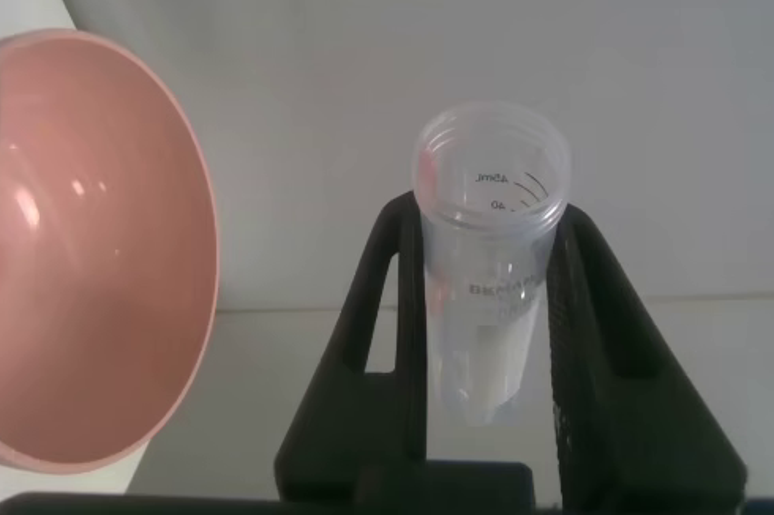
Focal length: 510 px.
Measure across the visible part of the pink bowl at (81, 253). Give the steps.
Physical size ≈ 14.2 cm
Opposite edges: (78, 32), (78, 471)
Size in the image = 471 - 32 = 439 px
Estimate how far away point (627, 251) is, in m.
0.36
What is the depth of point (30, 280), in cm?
21.0
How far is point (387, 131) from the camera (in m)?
0.30
